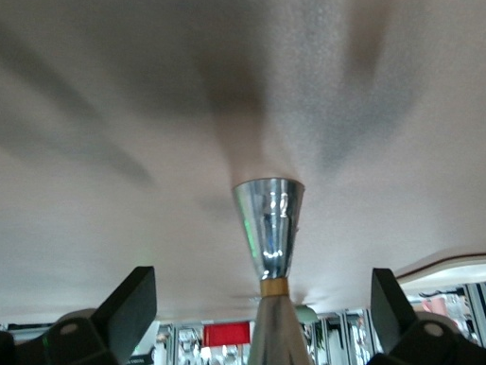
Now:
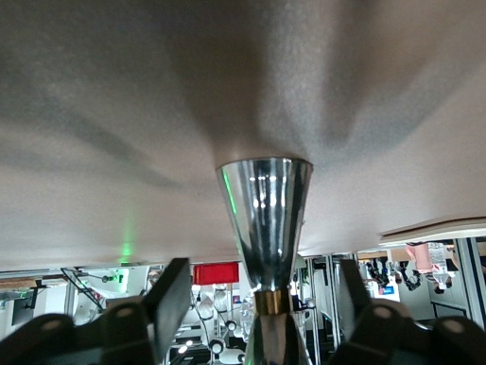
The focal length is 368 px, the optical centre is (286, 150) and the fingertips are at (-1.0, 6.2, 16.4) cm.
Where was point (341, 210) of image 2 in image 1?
[344, 240]
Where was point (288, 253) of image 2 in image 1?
[287, 253]
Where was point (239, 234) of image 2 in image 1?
[249, 245]
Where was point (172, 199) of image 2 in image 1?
[193, 222]
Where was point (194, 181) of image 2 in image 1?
[212, 201]
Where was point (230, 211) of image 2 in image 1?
[243, 227]
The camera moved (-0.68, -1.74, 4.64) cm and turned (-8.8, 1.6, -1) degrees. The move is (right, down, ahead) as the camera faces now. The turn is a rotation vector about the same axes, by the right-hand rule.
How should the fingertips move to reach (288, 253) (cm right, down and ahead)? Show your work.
Match in image 1: (287, 253)
Lens distortion: small
With the camera's turn undone = (287, 253) rotated by (8.8, -1.6, 1) degrees = (276, 194)
Shift in y = 194 - 253 = -59 px
Pixels from centre = 194 - 150 = 44 px
Depth = (focal length · move down - pixels from centre · move ahead) / shift = (368 · (-1.74) - 44 · 4.64) / (-59) = (-640.32 - 204.16) / (-59) = -844.48 / (-59) = 14.3 cm
Right of the camera = (x - centre x) · depth / focal length = (288 - 286) · 14.3 / 368 = 0.1 cm
Down from the camera = (y - centre y) · depth / focal length = (253 - 150) · 14.3 / 368 = 4.0 cm
From the fingertips = (right, down, depth) - fingertips = (0.1, 4.0, 14.3) - (-1.0, 6.2, 16.4) = (1.1, -2.2, -2.1) cm
Would the fingertips close on that exact spot? no
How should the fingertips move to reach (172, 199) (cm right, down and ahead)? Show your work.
Match in image 1: (193, 222)
Lens distortion: small
With the camera's turn undone = (193, 222) rotated by (8.8, -1.6, 1) degrees = (183, 163)
Shift in y = 163 - 199 = -36 px
Pixels from centre = 163 - 150 = 13 px
Depth = (focal length · move down - pixels from centre · move ahead) / shift = (368 · (-1.74) - 13 · 4.64) / (-36) = (-640.32 - 60.32) / (-36) = -700.64 / (-36) = 19.5 cm
Right of the camera = (x - centre x) · depth / focal length = (172 - 286) · 19.5 / 368 = -6.0 cm
Down from the camera = (y - centre y) · depth / focal length = (199 - 150) · 19.5 / 368 = 2.6 cm
From the fingertips = (right, down, depth) - fingertips = (-6.0, 2.6, 19.5) - (-1.0, 6.2, 16.4) = (-5.0, -3.6, 3.1) cm
Would the fingertips close on that exact spot? no
